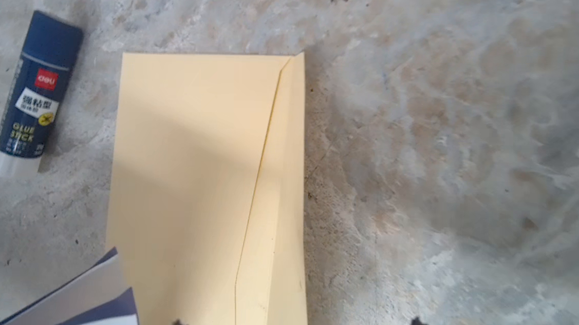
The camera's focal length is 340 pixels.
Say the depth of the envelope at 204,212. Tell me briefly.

Maybe 18.6 centimetres.

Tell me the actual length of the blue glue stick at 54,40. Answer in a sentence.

It measures roughly 9.5 centimetres.

